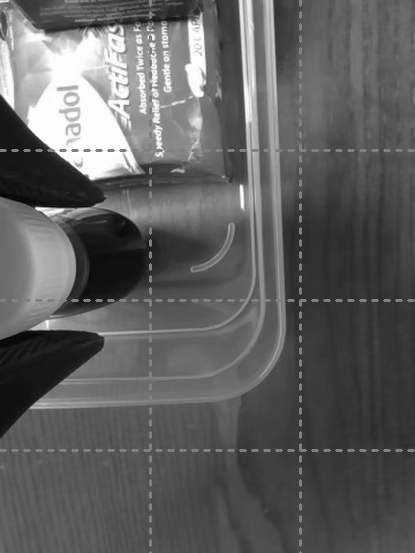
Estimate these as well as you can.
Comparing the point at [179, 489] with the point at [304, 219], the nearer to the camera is the point at [304, 219].
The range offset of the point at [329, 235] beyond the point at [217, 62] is 3.8 cm.
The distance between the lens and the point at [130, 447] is 21.1 cm.
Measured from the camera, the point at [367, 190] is 17.5 cm away.
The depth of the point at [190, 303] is 19.3 cm.
